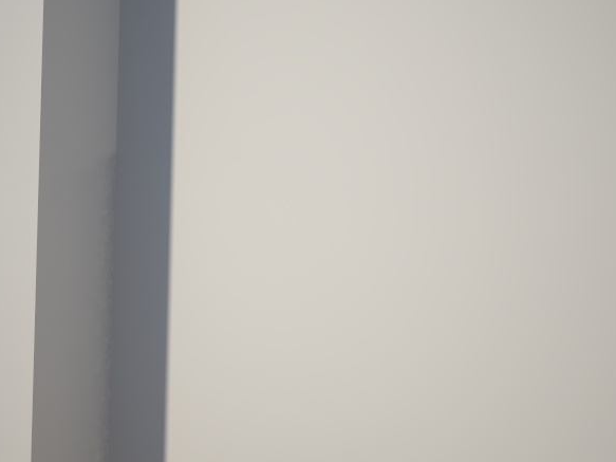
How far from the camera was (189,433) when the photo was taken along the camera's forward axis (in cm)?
170

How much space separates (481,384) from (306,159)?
48 centimetres

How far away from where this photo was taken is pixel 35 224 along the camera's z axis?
1.62m

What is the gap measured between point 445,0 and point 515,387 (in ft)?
2.04

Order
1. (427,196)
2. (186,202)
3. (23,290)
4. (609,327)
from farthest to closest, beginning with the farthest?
(186,202), (23,290), (427,196), (609,327)

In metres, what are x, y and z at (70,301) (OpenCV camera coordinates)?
(-0.43, 0.13, 1.69)

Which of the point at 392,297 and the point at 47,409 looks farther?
the point at 47,409

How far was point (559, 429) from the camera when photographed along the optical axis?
1.40 m

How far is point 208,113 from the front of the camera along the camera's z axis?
5.65 feet

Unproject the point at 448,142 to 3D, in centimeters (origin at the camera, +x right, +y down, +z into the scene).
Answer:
(22, -14, 151)

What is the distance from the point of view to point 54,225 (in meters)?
1.66

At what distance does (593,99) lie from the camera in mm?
1407

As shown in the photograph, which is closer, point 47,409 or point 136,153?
point 47,409

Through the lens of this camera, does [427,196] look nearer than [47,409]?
Yes

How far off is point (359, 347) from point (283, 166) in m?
0.34

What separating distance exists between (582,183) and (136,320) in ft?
2.79

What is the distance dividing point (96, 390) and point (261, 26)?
74 centimetres

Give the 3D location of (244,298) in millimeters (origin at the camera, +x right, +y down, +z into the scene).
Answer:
(-113, 121, 1662)

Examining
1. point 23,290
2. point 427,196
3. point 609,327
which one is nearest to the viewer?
point 609,327

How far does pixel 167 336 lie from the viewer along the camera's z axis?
68.2 inches

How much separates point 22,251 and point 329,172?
0.56 meters

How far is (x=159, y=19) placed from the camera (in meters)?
1.79

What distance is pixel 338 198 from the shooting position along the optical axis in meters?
1.59
